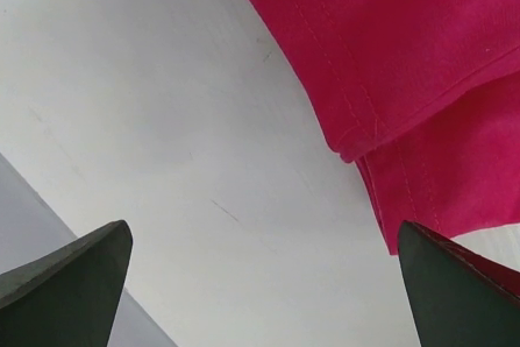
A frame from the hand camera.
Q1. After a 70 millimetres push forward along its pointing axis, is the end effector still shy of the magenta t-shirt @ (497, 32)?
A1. no

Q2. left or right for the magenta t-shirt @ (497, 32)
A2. right

